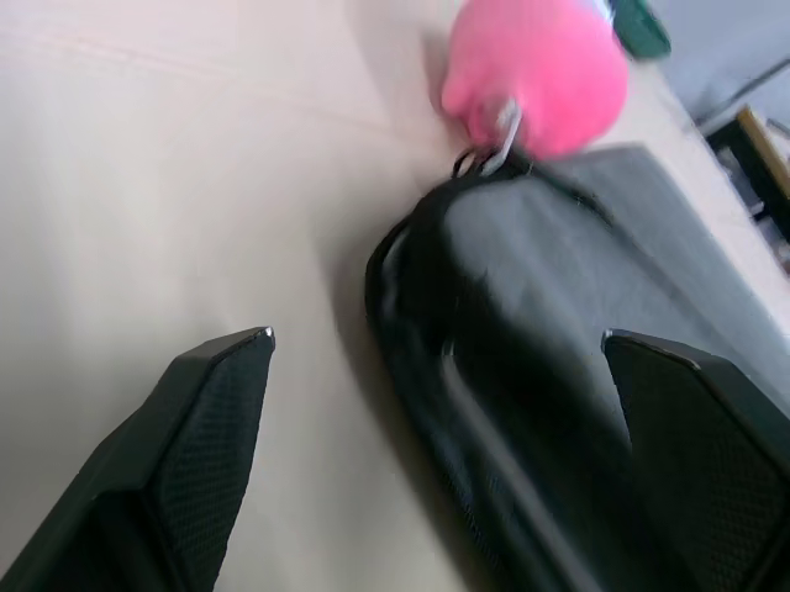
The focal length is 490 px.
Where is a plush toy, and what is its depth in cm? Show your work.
Location: (556, 86)
Endpoints: (447, 79), (626, 79)
Apparent size = 626 - 447 = 179 px
Actual size ≈ 8.1 cm
Depth = focal length * actual size / apparent size = 490 * 8.1 / 179 = 22.2 cm
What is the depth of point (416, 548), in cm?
11.7
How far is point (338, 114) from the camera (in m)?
0.19
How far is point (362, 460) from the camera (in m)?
0.12
